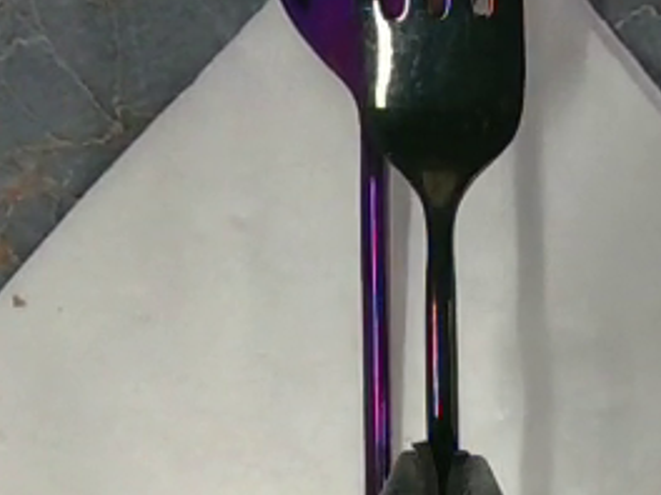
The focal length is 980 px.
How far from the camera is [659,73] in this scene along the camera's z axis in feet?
0.507

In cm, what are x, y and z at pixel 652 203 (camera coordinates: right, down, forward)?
(5.3, -0.7, 15.8)

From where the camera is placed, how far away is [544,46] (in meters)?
0.159

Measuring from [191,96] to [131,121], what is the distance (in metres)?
0.014

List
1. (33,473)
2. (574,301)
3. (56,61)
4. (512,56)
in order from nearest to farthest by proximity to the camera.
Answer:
(512,56), (574,301), (56,61), (33,473)

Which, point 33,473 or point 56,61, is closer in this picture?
point 56,61

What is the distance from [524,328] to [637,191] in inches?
1.21

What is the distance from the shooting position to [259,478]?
19.3cm

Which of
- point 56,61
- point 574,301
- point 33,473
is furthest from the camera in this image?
point 33,473

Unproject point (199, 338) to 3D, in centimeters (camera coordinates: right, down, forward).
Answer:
(-2.5, 1.8, 19.1)

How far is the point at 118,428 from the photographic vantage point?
0.202 m

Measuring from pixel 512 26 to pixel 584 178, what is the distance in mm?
36

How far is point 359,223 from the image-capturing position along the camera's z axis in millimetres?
175

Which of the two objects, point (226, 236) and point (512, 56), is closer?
point (512, 56)

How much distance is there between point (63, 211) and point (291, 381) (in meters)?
0.055

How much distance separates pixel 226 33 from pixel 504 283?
65mm

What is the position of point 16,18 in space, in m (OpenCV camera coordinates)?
(-0.056, -0.041, 0.192)

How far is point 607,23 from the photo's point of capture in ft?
0.511

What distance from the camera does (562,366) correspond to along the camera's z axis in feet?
0.550

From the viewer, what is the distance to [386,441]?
18.1 cm

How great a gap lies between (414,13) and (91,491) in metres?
0.125

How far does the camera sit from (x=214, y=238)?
0.609 feet

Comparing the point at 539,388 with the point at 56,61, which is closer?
the point at 539,388
